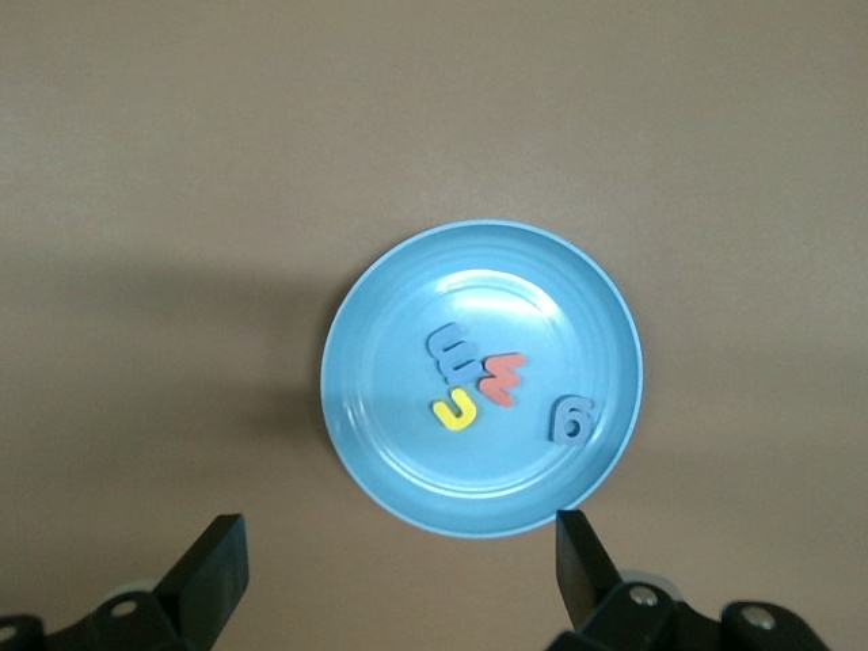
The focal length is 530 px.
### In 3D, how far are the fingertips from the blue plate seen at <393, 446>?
Approximately 7 inches.

